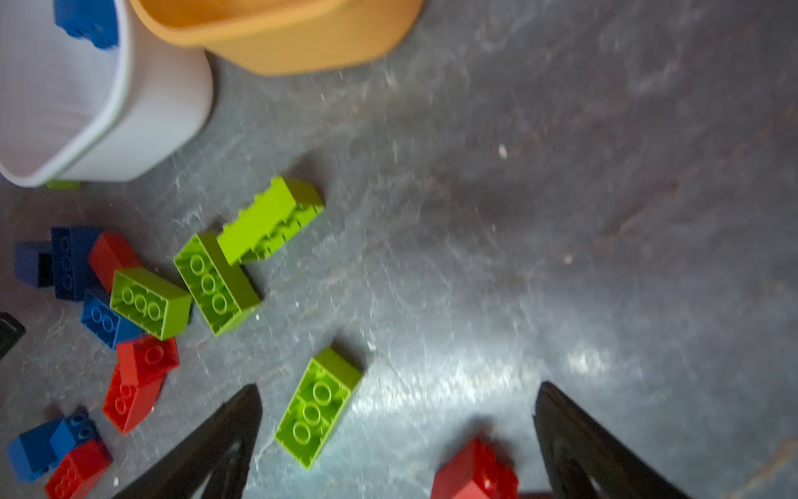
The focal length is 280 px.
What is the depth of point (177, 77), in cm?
17.9
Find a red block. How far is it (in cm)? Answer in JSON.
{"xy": [472, 477], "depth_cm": 14.4}
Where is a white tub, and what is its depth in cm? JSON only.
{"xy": [84, 85], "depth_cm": 25.4}
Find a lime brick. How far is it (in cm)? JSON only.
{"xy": [331, 378], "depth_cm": 18.2}
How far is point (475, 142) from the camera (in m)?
0.161
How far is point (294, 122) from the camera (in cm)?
19.7
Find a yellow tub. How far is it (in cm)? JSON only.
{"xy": [278, 37], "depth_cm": 13.8}
